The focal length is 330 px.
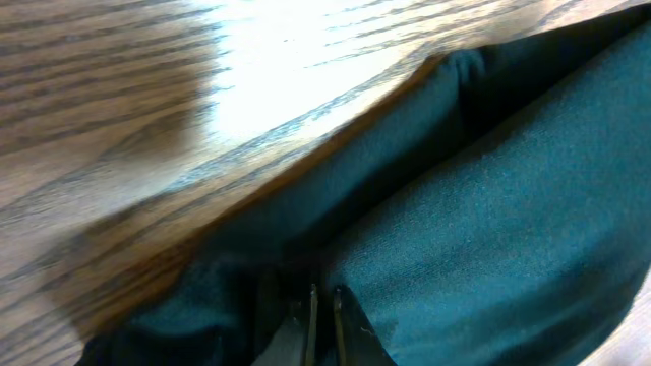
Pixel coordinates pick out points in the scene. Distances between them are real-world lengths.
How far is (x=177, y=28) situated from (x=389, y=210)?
92 millimetres

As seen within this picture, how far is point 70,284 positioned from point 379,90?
5.03 inches

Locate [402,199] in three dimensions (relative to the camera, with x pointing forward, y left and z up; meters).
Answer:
(0.127, -0.029, -0.006)

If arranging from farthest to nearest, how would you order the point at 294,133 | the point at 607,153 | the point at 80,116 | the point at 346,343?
the point at 607,153 → the point at 294,133 → the point at 80,116 → the point at 346,343

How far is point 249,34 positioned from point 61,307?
0.363 ft

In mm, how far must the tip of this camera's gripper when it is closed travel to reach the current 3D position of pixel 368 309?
46

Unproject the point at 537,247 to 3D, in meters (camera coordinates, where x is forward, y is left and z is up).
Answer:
(0.157, -0.101, -0.031)

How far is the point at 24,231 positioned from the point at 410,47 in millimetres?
142

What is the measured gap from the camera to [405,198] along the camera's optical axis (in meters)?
0.13

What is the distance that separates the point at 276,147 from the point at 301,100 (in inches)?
0.76

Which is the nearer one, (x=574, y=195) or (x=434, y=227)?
(x=434, y=227)

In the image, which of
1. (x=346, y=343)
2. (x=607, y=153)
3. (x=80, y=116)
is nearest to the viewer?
(x=346, y=343)

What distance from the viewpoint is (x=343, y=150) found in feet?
0.42

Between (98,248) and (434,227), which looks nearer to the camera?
(98,248)

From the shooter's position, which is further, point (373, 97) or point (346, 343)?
point (373, 97)

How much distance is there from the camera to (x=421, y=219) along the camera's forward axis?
0.422 ft

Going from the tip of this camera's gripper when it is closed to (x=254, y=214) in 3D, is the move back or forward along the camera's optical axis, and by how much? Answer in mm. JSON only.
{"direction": "forward", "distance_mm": 28}

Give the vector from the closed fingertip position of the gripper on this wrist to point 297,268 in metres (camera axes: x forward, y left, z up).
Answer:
(0.035, 0.011, 0.000)

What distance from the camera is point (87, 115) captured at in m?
0.09

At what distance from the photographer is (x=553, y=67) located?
0.434 ft

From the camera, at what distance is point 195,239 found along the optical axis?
0.12m

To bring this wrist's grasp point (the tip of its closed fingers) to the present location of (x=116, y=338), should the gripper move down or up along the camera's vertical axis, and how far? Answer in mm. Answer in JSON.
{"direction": "down", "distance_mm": 22}

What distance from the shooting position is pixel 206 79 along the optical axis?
10.2cm

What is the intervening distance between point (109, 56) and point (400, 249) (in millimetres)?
114

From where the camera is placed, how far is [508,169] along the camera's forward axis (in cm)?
13.2

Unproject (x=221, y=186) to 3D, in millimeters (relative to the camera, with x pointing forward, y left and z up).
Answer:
(117, 37, -1)

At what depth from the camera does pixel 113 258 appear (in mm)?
111
